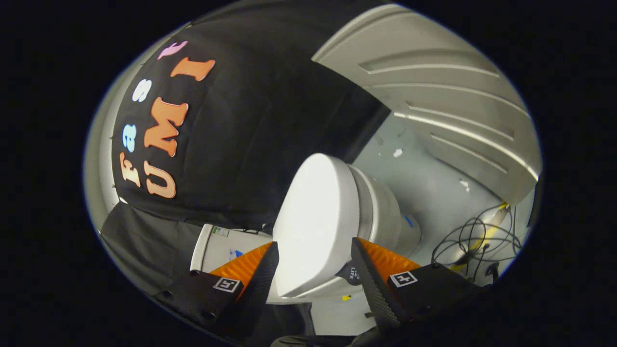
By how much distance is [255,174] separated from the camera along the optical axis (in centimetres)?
107.7

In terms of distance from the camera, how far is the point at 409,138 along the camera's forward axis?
65.5 cm

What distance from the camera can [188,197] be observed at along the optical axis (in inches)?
40.54

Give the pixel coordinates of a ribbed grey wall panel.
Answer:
(433, 86)

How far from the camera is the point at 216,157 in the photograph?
3.033 ft

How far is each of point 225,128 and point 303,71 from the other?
2.089ft

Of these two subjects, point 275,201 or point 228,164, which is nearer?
point 228,164

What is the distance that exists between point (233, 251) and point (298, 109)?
938 mm

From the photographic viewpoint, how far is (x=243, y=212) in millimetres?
1255

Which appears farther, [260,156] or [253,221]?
[253,221]

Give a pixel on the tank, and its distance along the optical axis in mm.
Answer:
(217, 246), 496 mm

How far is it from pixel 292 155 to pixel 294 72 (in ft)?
2.10

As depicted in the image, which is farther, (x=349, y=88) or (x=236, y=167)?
(x=236, y=167)

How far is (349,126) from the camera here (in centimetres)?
101.8

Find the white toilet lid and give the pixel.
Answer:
(313, 217)

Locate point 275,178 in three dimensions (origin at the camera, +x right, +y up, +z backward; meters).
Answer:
(-0.280, 0.018, -1.133)

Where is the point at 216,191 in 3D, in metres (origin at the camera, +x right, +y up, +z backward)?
(-0.766, -0.098, -1.071)

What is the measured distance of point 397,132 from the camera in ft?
2.40

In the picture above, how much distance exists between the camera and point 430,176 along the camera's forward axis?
1.664 ft

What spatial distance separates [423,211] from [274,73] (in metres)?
1.11
